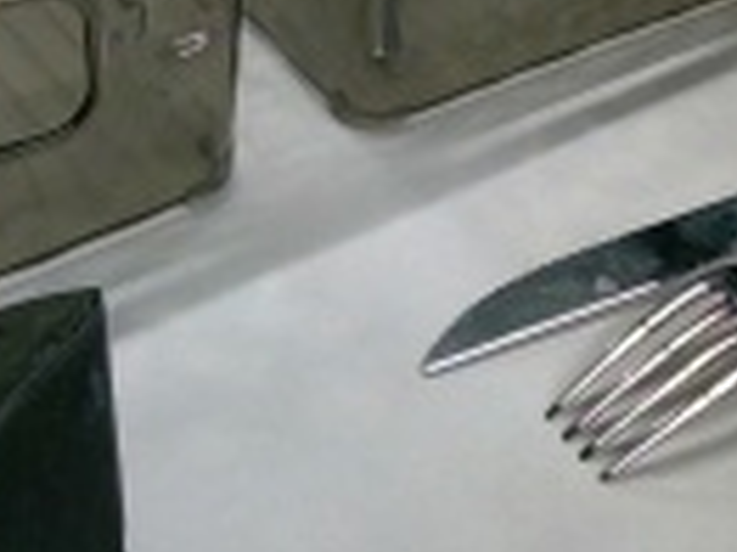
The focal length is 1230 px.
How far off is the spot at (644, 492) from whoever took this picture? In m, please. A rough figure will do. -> approx. 0.22 m
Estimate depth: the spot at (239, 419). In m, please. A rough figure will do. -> approx. 0.22 m
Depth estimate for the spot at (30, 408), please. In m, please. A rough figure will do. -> approx. 0.08 m
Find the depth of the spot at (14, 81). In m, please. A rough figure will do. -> approx. 0.28 m
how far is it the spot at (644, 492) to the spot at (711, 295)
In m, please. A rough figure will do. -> approx. 0.04 m
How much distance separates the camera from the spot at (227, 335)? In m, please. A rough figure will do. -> approx. 0.24 m
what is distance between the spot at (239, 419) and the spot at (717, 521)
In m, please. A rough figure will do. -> approx. 0.09 m
